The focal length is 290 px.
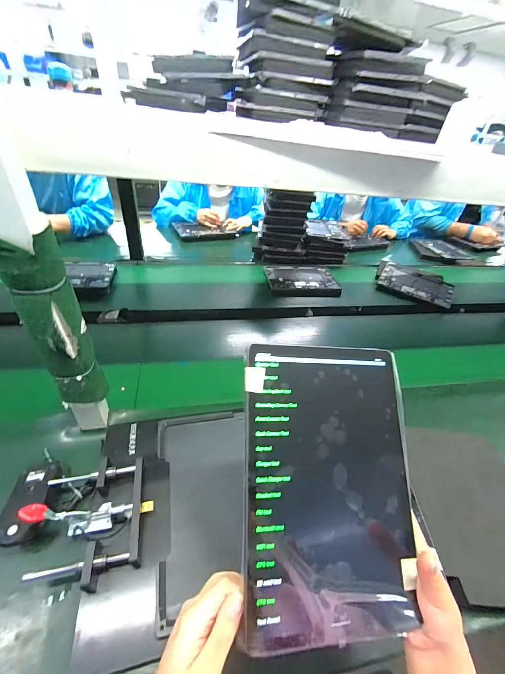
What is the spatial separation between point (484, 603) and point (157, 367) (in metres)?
0.676

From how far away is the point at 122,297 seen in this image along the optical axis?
0.995 m

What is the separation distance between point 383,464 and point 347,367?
102 mm

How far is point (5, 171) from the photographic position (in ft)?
0.881

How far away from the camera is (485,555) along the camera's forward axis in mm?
422

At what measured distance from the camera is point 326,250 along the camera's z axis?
118.2 centimetres

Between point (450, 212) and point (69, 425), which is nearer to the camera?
point (69, 425)

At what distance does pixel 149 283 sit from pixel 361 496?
3.192ft

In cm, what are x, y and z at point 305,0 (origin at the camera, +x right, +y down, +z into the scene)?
(10.4, -65.8, 56.5)

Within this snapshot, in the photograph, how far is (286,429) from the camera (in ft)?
0.920

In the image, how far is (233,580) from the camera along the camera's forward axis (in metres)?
0.255

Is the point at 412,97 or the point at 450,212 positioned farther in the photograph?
the point at 450,212

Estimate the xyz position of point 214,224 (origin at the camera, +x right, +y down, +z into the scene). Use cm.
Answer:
(-17.8, -53.1, 135.9)

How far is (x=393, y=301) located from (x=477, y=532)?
2.590 feet

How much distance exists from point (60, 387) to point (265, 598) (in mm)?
386

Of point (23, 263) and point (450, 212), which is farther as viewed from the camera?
point (450, 212)

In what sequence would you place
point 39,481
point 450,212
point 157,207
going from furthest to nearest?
point 450,212 > point 157,207 > point 39,481

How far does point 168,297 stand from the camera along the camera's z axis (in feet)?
3.503

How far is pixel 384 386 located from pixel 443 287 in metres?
1.004

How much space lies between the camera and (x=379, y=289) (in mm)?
1084

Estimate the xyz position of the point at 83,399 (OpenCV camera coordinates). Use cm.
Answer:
(-26.7, 9.9, 45.5)

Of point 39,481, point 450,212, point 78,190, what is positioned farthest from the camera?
point 450,212

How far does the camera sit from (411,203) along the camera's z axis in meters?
1.732
